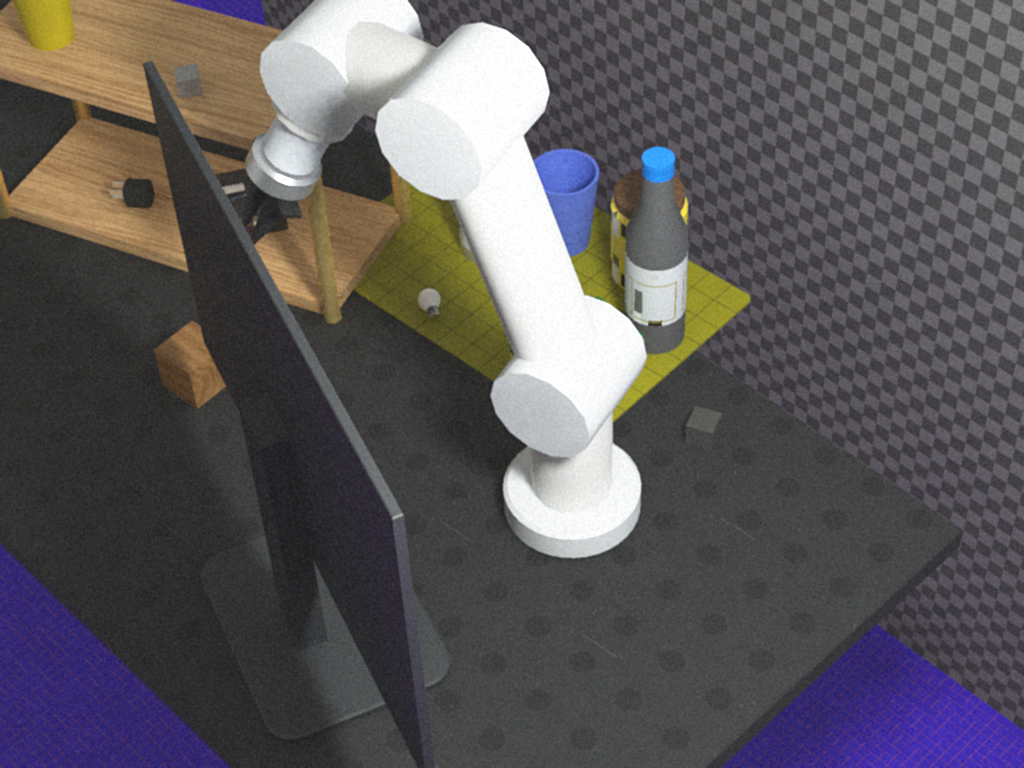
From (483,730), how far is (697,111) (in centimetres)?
95.1

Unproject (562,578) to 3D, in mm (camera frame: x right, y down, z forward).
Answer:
(46, 176, 1790)

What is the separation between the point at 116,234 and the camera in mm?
2100

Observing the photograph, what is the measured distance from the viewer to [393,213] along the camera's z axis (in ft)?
6.908

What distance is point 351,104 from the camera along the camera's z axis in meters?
1.623

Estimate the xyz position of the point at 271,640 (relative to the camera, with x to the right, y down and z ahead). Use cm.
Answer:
(-21.2, 22.6, 174.4)

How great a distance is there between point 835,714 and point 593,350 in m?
1.091

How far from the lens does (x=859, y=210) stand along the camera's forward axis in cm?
224.2

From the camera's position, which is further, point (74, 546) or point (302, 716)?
point (74, 546)

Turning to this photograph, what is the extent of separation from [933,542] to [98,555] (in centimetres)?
76.5

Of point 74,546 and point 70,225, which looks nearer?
point 74,546

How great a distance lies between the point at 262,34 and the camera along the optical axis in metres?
1.996

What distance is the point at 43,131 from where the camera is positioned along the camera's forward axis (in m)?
2.246

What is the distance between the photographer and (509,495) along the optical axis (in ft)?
5.949

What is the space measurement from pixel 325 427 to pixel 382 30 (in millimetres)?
387

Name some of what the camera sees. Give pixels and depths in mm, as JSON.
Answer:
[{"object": "bottle", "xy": [657, 257], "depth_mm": 1875}]

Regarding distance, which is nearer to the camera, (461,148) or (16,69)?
(461,148)

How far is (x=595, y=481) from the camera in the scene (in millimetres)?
1772
